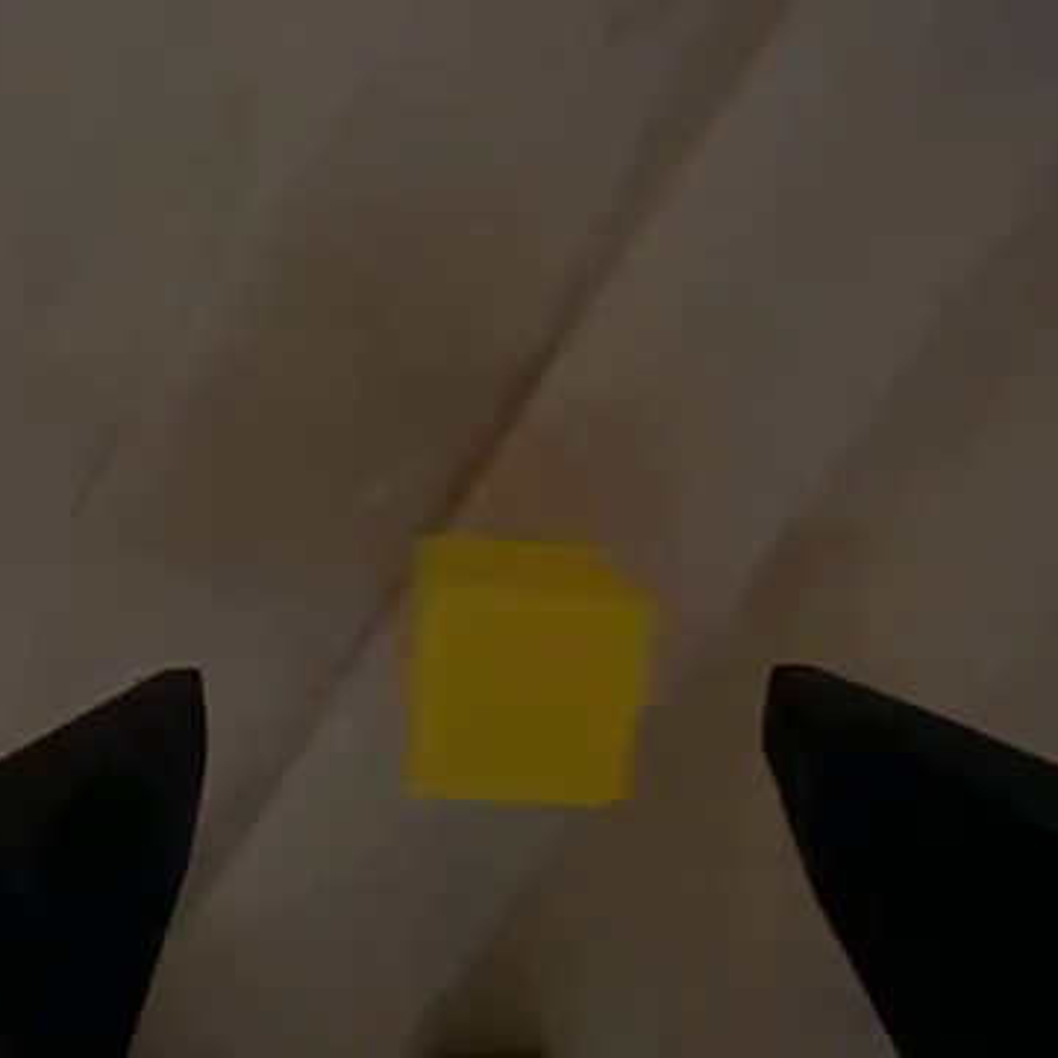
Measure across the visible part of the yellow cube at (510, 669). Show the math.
Physical span ≈ 3.1 cm
Edge pixels: (407, 662), (650, 680)
Span in pixels = √((650 − 407)² + (680 − 662)²) = 244 px
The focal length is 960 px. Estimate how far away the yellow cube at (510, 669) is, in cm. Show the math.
Distance = focal length × physical span / span in pixels = 960 × 3.1 / 244 = 12.2 cm
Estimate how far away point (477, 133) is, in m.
0.132
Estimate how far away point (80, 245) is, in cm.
13.5
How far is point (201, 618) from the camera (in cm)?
15.1
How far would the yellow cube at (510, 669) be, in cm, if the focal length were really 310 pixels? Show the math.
Distance = focal length × physical span / span in pixels = 310 × 3.1 / 244 = 3.9 cm
